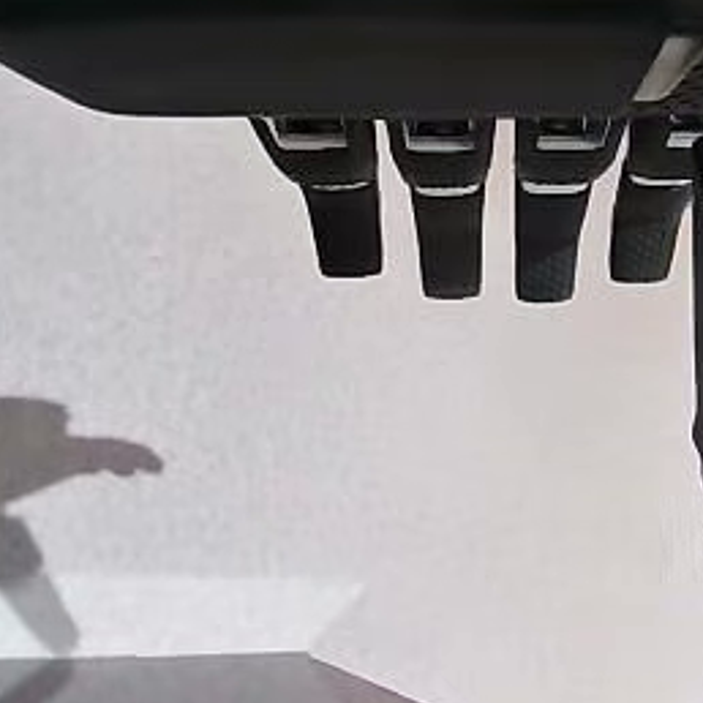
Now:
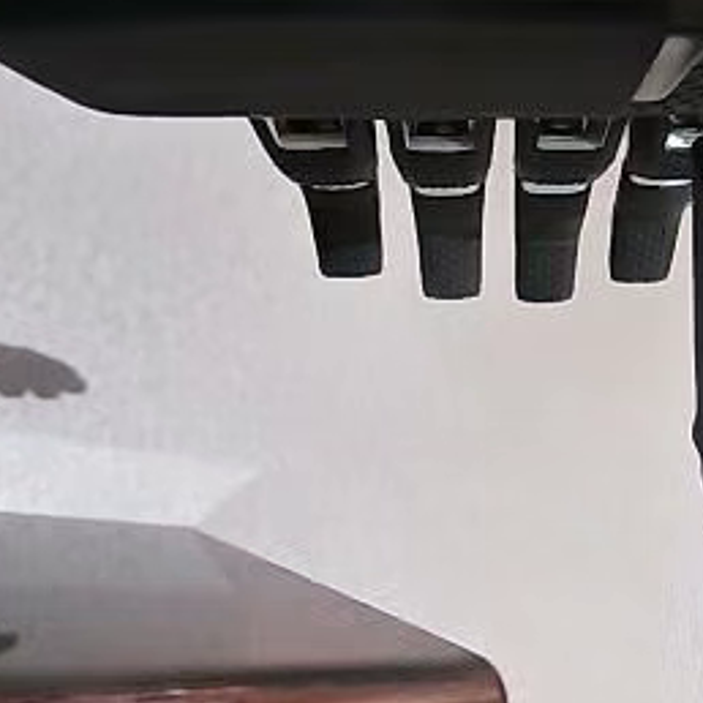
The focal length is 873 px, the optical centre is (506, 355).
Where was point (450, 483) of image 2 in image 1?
[556, 581]
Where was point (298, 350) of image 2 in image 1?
[392, 460]
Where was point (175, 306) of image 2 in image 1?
[272, 430]
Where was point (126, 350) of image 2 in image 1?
[228, 479]
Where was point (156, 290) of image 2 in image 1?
[253, 416]
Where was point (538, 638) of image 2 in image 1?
out of view
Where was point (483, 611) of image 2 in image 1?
out of view
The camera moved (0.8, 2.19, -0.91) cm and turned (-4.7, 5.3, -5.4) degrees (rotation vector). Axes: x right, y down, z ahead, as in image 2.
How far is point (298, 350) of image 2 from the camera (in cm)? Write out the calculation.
Match in image 1: (392, 460)
Lens distortion: small
With the camera's turn undone = (392, 460) rotated by (4.7, -5.3, 5.4) degrees = (303, 374)
Shift in y = 374 - 350 = 24 px
Pixels from centre = 374 - 355 = 19 px
Depth = (focal length × move down - pixels from centre × move ahead) / shift = (873 × 2.19 - 19 × (-0.91)) / 24 = (1911.87 - (-17.29)) / 24 = 1929.16 / 24 = 80.4 cm
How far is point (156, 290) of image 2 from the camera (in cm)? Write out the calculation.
Match in image 1: (253, 416)
Lens distortion: small
With the camera's turn undone = (253, 416) rotated by (4.7, -5.3, 5.4) degrees = (162, 316)
Shift in y = 316 - 290 = 26 px
Pixels from centre = 316 - 355 = -39 px
Depth = (focal length × move down - pixels from centre × move ahead) / shift = (873 × 2.19 - (-39) × (-0.91)) / 26 = (1911.87 - 35.49) / 26 = 1876.38 / 26 = 72.2 cm
